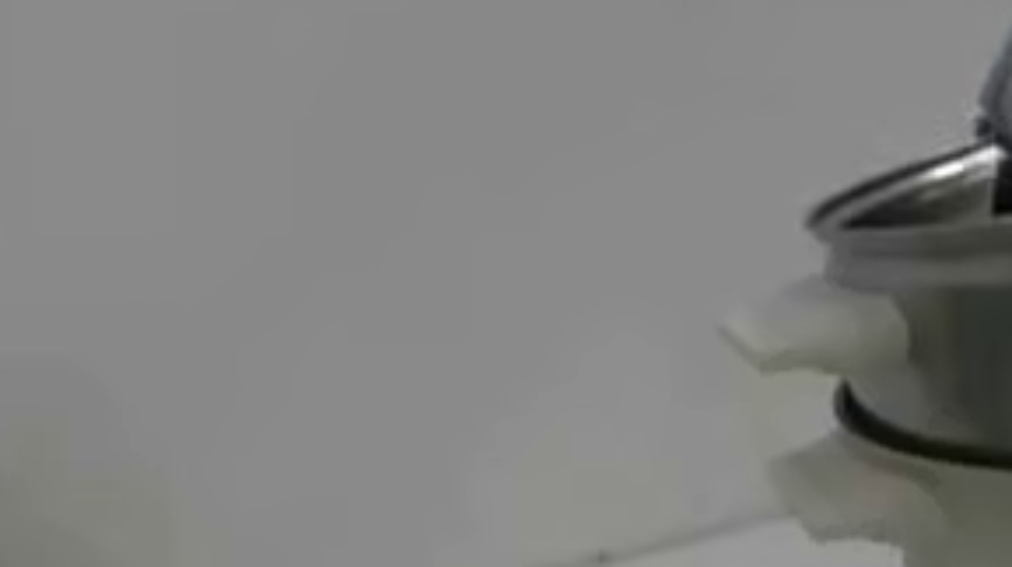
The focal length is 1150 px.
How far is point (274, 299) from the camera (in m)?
0.74
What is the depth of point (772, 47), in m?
0.69
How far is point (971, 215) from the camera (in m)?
0.49
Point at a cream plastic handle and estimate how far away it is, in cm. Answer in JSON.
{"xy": [817, 330], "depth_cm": 36.5}
